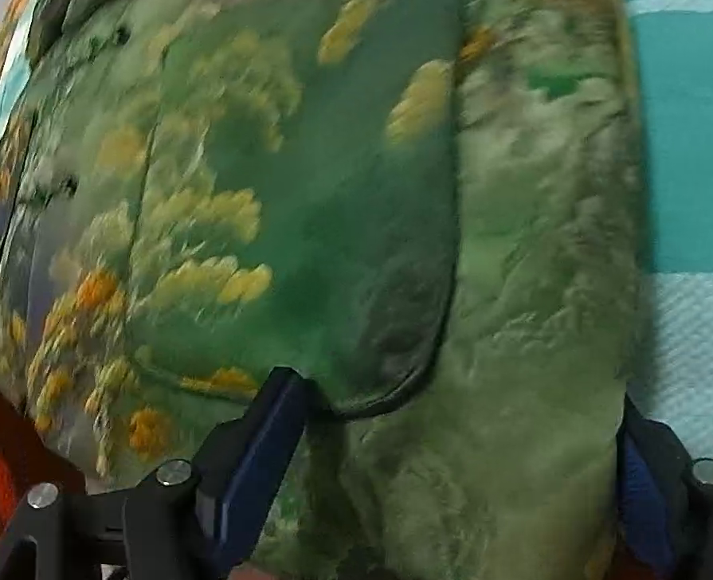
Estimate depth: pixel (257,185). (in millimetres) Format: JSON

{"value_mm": 147}

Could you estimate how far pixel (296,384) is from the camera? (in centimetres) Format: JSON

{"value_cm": 11.3}

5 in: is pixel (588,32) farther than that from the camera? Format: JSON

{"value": false}

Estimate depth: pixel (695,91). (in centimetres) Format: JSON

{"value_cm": 8.7}

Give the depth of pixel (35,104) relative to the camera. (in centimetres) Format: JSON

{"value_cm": 30.8}

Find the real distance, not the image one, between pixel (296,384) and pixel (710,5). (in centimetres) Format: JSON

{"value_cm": 14.3}

